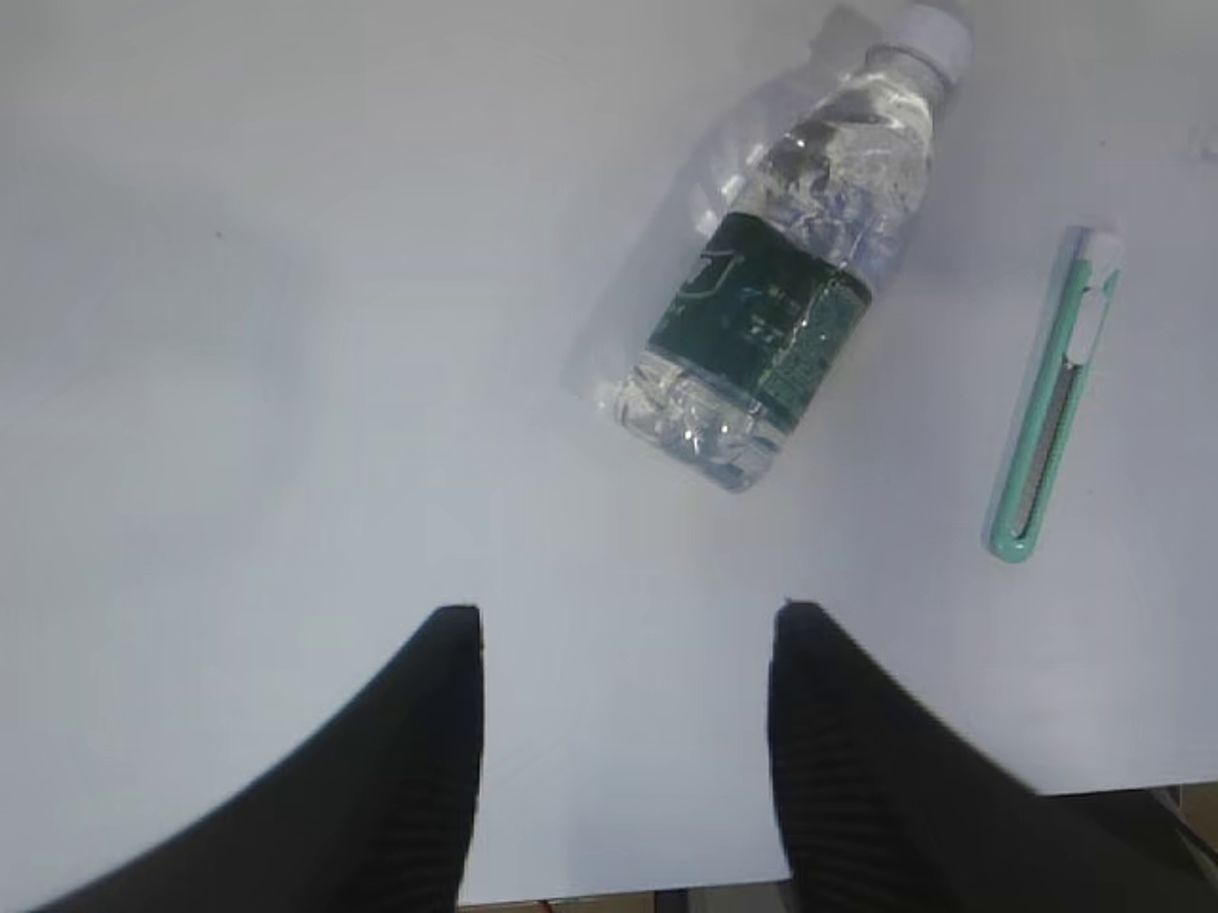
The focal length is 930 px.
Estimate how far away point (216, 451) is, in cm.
36.2
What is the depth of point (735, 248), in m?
0.31
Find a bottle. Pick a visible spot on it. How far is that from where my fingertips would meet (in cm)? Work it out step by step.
Where the fingertips would meet: at (627, 671), depth ≈ 12.0 cm
Bottle: at (743, 350), depth ≈ 30.4 cm
Forward = object depth - fingertip depth = 30.4 - 12.0 = 18.4 cm
Right of the fingertips ≈ 4.1 cm
Down from the fingertips ≈ -5.6 cm
Total distance = √(forward² + right² + down²) = √(18.4² + 4.1² + (-5.6)²) = 19.7 cm
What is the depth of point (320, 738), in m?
0.09
